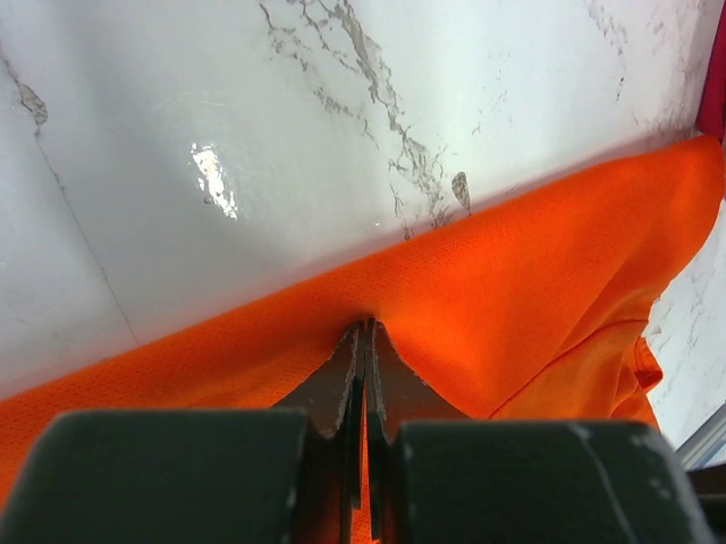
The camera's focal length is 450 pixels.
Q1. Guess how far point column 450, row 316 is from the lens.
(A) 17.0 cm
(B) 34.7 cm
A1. A

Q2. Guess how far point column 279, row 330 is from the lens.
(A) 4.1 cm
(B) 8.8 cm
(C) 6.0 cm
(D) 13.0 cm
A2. D

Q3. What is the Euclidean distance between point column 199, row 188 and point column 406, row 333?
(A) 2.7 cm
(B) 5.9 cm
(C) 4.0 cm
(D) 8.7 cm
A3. D

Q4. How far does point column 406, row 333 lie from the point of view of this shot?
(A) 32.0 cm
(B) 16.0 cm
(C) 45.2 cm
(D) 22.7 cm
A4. B

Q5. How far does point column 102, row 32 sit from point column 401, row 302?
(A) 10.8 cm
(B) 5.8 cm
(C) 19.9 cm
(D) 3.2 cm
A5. A

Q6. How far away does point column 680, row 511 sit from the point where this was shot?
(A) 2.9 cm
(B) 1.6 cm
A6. A

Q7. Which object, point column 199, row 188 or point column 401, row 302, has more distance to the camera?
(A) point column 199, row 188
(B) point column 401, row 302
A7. B

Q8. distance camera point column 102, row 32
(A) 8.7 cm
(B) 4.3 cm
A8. A

